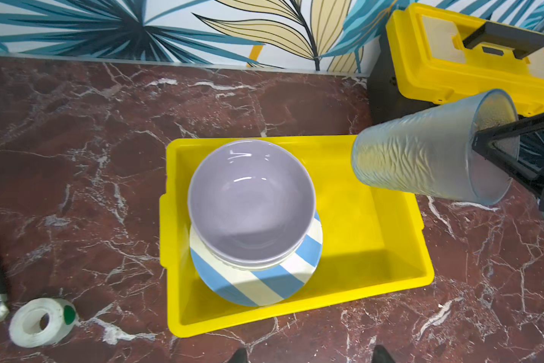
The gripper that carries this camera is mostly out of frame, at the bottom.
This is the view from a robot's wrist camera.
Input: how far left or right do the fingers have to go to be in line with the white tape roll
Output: Left 346mm
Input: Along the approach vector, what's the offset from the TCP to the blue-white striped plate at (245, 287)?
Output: About 229mm
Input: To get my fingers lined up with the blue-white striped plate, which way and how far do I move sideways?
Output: Left 91mm
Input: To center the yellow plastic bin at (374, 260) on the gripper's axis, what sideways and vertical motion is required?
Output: Right 124mm; down 200mm
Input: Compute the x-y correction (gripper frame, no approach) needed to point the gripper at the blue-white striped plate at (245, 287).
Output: Left 91mm; down 173mm
